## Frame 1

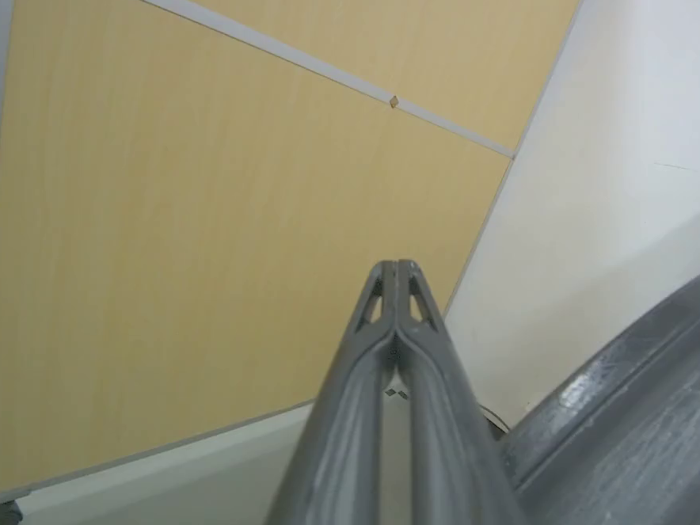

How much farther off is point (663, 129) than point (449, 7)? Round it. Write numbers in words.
Four inches.
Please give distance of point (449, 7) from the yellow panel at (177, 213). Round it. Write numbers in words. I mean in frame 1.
Twenty-one inches.
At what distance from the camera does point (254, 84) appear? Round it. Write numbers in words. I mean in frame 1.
Twenty inches.
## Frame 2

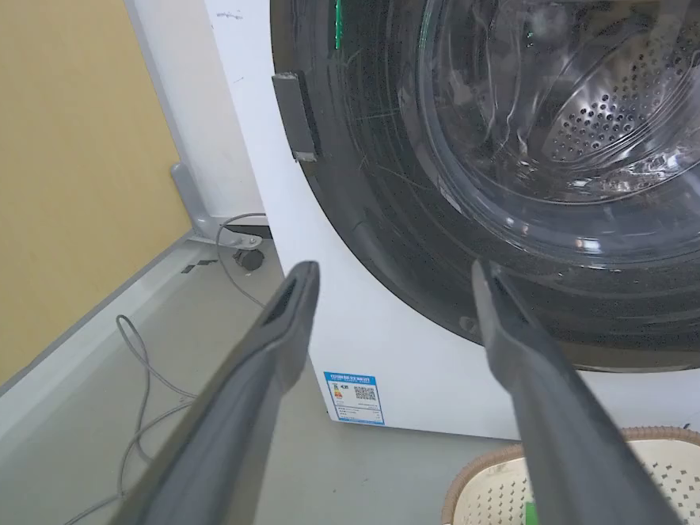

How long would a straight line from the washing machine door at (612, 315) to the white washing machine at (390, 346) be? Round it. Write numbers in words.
Nine inches.
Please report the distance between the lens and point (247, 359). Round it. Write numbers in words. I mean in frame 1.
Thirty inches.
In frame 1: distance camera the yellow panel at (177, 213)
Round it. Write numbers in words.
Twenty-one inches.
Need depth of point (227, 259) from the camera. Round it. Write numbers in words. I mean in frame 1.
Twenty-four inches.
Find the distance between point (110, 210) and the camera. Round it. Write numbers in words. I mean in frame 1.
Nineteen inches.
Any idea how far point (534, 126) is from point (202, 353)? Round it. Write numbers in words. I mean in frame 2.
Twenty-eight inches.
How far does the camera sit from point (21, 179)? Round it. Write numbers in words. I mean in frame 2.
Twenty-seven inches.
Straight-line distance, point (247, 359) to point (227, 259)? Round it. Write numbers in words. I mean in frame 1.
Nine inches.
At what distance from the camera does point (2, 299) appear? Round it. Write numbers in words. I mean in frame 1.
Eighteen inches.
